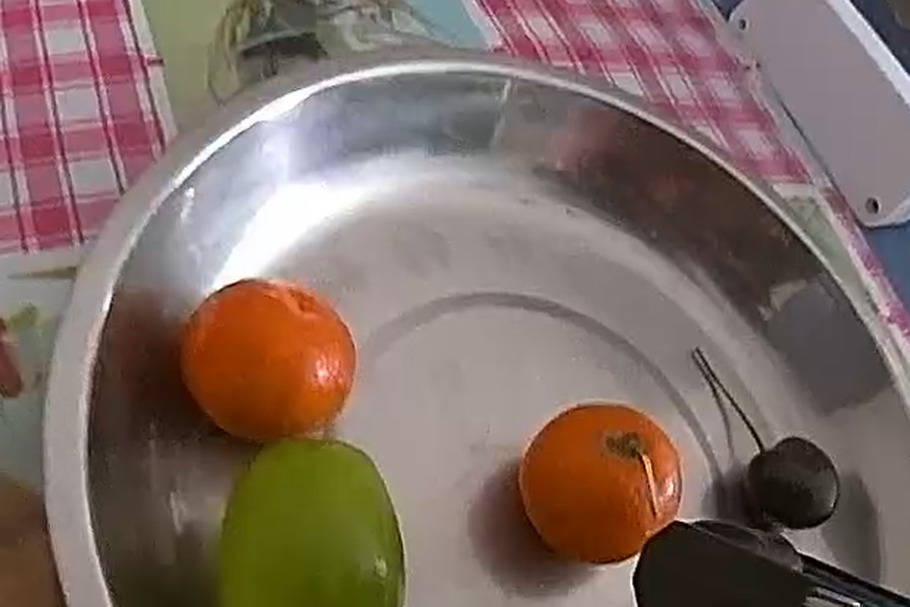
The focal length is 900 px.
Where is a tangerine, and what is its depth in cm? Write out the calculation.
Position in the image: (265, 349)
Edges: (181, 361), (355, 361)
Size in pixels = 355 - 181 = 174 px
Physical size ≈ 3.5 cm
Depth = focal length × physical size / size in pixels = 900 × 3.5 / 174 = 18.1 cm
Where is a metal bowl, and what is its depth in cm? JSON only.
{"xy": [519, 243], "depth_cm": 24.3}
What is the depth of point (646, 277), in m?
0.25
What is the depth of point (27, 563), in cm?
17.4
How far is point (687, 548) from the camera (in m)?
0.15
